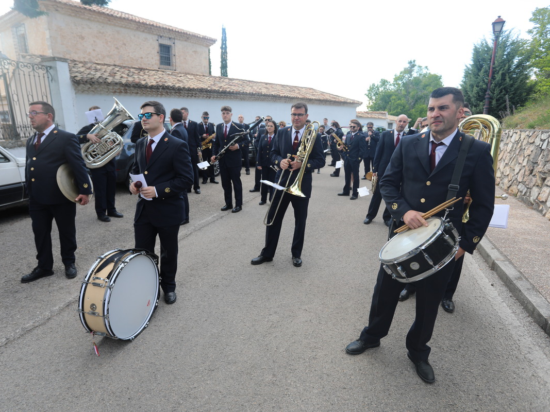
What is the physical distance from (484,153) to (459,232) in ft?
1.90

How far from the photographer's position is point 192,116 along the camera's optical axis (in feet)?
55.6

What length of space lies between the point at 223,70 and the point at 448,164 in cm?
3184

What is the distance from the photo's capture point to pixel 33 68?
9.94 m

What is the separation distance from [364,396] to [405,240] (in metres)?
1.13

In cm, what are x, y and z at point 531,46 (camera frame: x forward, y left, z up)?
(1831, -1389, 868)

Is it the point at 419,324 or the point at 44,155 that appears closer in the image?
the point at 419,324

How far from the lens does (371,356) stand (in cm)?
274

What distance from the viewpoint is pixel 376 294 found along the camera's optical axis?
265 cm

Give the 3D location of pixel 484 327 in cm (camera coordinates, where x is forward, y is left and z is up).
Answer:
(324, -201, -117)

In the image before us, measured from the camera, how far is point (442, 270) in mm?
2367

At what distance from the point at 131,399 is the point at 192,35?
27029 mm

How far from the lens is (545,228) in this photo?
20.0ft

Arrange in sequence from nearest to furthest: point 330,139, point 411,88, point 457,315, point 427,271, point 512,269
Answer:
point 427,271 < point 457,315 < point 512,269 < point 330,139 < point 411,88

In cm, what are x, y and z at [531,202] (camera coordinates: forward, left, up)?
(779, -590, 9)

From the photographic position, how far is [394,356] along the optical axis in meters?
2.74

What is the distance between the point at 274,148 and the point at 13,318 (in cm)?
353

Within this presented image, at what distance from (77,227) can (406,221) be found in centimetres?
574

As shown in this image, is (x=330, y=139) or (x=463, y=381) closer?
(x=463, y=381)

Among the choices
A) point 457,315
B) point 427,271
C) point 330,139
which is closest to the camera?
point 427,271

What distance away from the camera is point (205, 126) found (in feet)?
34.2

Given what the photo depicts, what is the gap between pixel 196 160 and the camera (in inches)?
360
